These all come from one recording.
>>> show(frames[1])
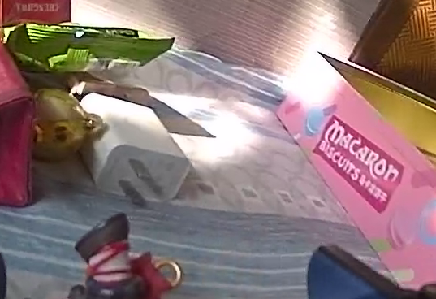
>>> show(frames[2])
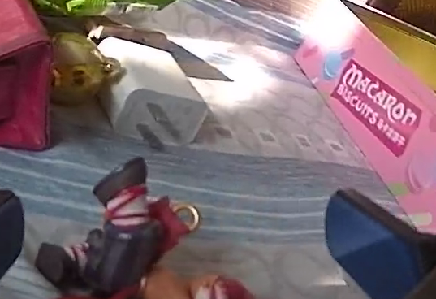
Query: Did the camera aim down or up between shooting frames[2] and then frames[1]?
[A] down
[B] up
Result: [B]
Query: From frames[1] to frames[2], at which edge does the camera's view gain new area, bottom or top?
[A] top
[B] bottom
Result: [B]
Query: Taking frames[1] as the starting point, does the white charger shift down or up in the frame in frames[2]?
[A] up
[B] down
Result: [A]
